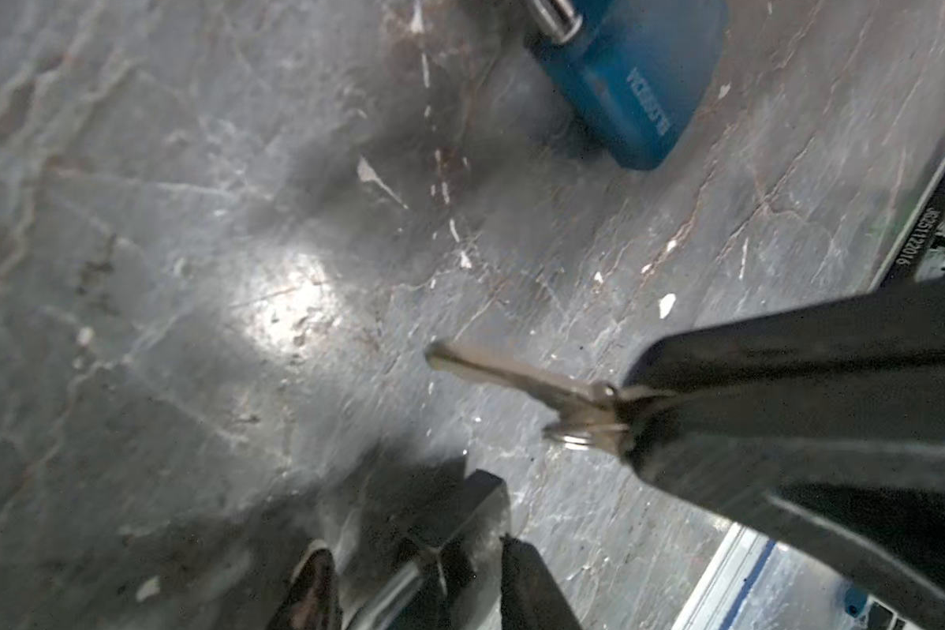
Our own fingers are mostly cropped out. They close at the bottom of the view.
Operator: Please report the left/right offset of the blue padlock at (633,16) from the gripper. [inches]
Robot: 1.4 inches right
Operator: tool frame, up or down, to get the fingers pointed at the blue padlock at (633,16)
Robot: up
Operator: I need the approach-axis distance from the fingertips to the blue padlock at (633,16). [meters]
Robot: 0.037 meters
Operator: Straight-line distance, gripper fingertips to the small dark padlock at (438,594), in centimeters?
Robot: 0.4 centimeters
